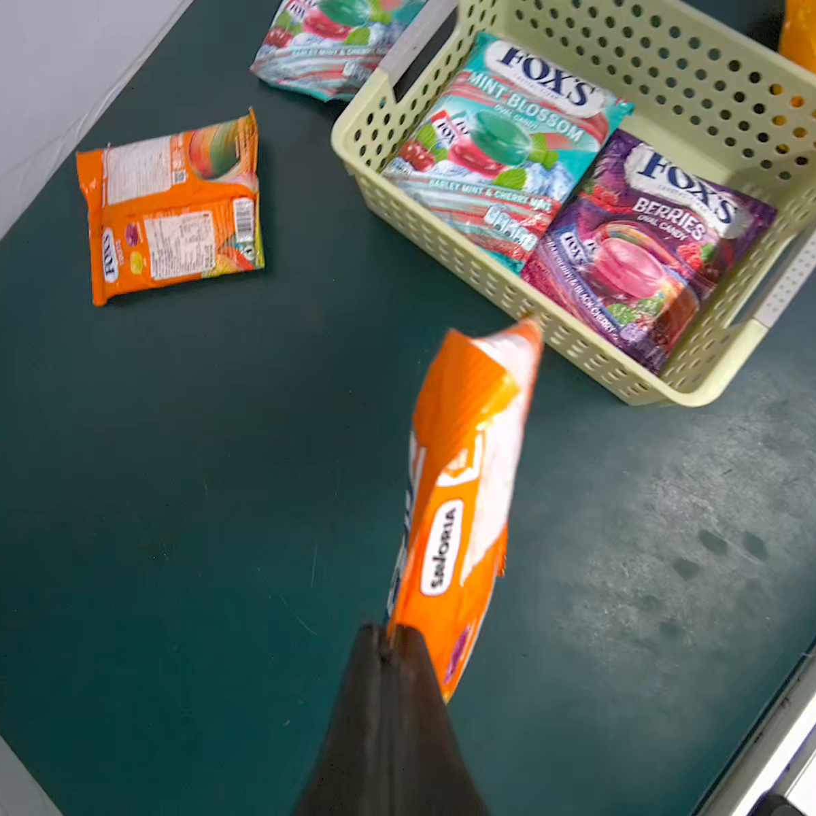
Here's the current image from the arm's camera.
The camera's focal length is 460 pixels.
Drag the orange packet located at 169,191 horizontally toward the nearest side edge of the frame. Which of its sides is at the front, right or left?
Left.
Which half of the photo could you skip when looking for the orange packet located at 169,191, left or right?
Right.
